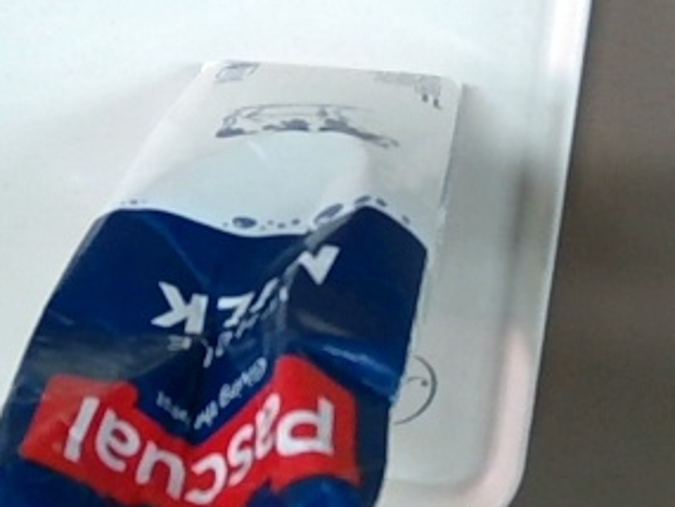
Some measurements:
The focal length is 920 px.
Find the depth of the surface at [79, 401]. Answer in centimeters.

12.6 centimeters from the camera.

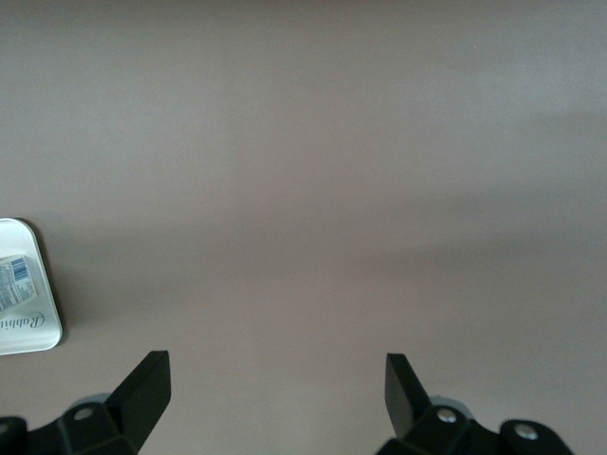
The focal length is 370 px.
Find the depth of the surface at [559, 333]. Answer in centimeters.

58.8 centimeters from the camera.

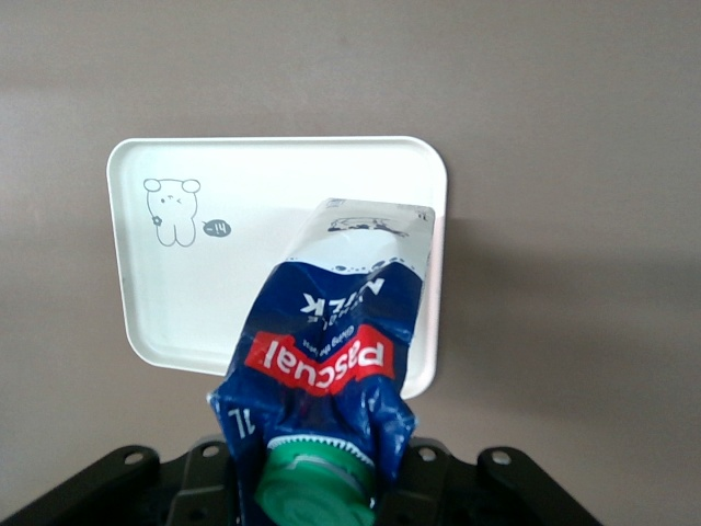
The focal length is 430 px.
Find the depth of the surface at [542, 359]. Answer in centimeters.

34.1 centimeters from the camera.

